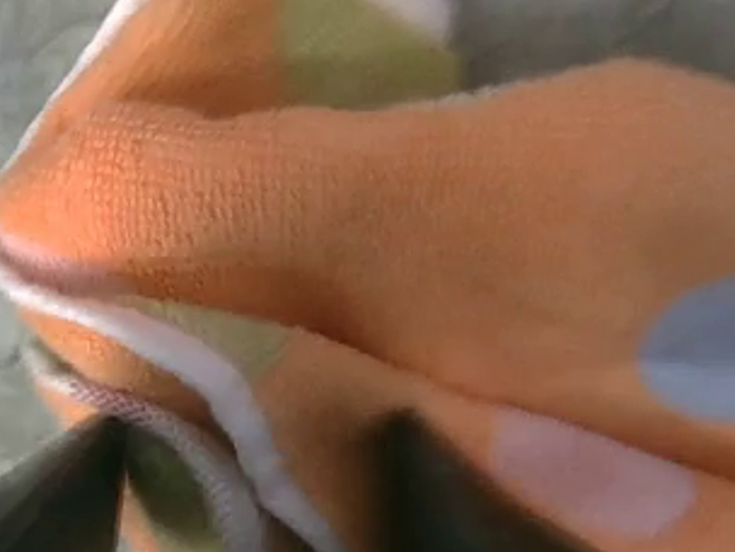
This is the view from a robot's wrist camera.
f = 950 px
Query: the depth at point (644, 6)? (Unit: cm) Use a full sentence.
Result: The z-distance from the camera to point (644, 6) is 14.7 centimetres.
Query: the depth at point (504, 165)? (Unit: cm) Use a full sentence.
Result: The z-distance from the camera to point (504, 165) is 13.1 centimetres.
Query: the depth at point (460, 71)? (Unit: cm) Use a full sentence.
Result: The z-distance from the camera to point (460, 71) is 14.7 centimetres.
